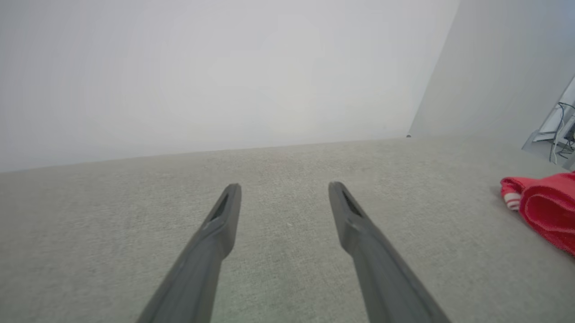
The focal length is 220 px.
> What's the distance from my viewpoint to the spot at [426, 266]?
approx. 18.5cm
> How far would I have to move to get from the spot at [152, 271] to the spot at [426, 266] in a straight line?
approx. 22.8cm
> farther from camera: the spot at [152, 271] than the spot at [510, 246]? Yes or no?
no
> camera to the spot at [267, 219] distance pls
approx. 22.1cm
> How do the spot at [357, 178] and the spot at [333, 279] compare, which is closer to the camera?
the spot at [333, 279]
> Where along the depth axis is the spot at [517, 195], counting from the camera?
approx. 25.5cm
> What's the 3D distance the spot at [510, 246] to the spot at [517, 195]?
approx. 8.3cm
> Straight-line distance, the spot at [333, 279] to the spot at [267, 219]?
approx. 8.2cm
